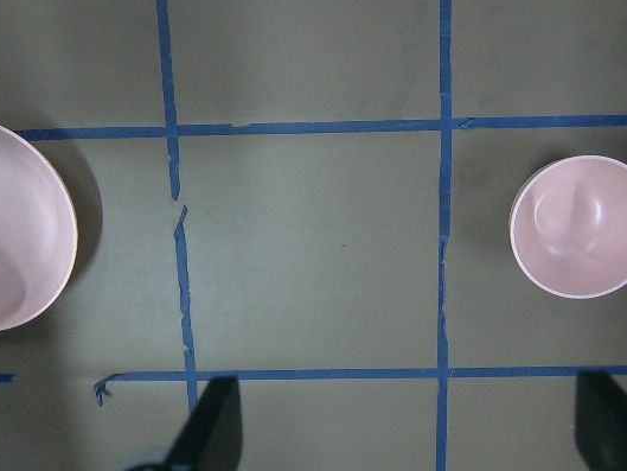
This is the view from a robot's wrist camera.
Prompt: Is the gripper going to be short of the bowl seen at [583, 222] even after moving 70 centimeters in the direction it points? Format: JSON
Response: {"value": false}

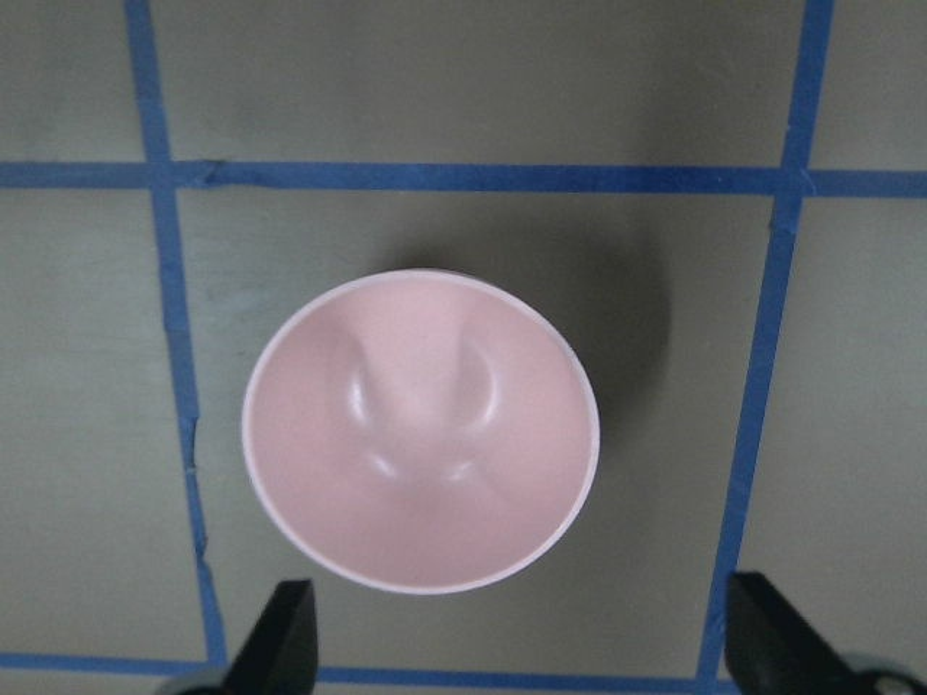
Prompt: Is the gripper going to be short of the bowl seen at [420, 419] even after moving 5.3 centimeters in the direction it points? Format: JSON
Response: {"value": true}

